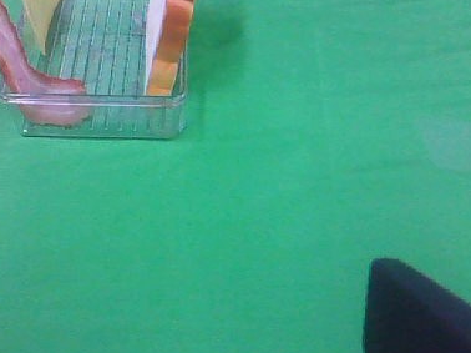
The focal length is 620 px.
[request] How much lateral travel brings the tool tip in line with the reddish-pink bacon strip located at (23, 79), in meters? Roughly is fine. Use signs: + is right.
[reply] -0.09
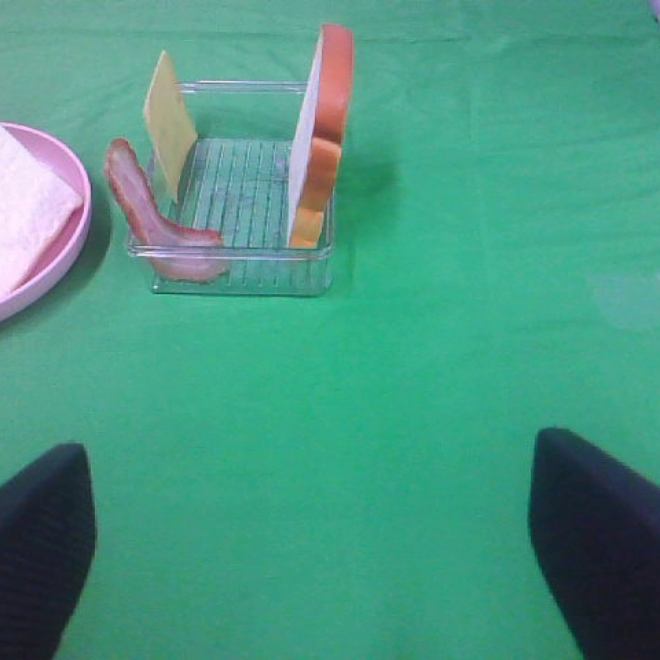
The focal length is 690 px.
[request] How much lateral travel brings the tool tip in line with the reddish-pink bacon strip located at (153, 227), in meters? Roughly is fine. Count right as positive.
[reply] -0.09
